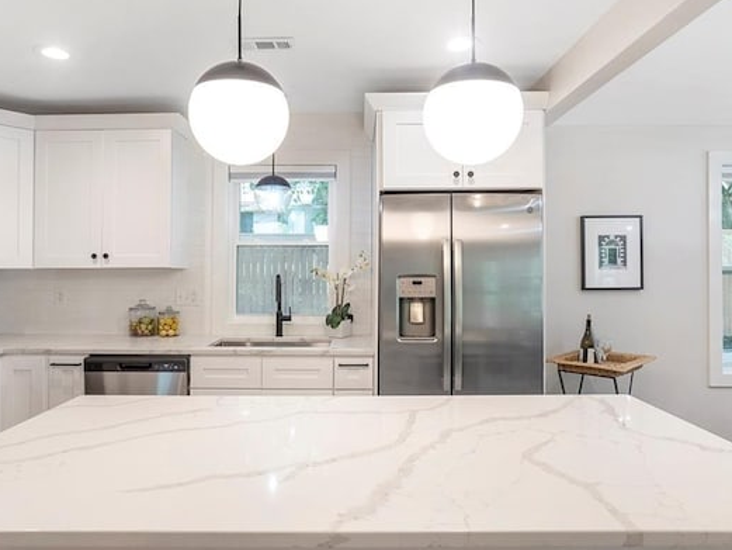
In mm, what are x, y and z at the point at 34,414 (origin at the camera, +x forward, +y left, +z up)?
(2771, 1989, -834)

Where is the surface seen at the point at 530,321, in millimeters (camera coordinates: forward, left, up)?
(2709, -931, -262)

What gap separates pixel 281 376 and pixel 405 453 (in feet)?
5.70

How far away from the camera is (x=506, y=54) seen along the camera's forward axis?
247 centimetres

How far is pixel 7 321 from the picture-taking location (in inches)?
131

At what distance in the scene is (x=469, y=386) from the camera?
2703mm

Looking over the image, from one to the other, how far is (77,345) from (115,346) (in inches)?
9.8

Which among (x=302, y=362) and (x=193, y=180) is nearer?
(x=302, y=362)

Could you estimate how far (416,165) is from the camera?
2.73 meters

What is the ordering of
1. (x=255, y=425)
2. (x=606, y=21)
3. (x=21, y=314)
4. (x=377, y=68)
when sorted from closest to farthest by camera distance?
(x=255, y=425) → (x=606, y=21) → (x=377, y=68) → (x=21, y=314)

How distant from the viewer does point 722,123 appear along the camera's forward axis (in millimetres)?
3384

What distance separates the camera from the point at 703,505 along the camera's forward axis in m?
0.92

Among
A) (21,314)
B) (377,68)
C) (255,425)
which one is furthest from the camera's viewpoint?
(21,314)

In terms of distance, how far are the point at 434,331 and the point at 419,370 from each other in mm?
241

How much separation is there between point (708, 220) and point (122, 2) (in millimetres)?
3819

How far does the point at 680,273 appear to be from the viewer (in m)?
3.41

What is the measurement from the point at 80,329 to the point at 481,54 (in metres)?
3.21

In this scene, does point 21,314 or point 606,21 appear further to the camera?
point 21,314

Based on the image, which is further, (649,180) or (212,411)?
(649,180)

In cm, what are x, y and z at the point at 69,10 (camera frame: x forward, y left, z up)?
(201, 130, 116)

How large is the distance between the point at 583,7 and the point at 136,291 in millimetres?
3188

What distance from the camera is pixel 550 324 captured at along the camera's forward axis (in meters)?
3.41

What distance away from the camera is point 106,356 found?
2.77 meters
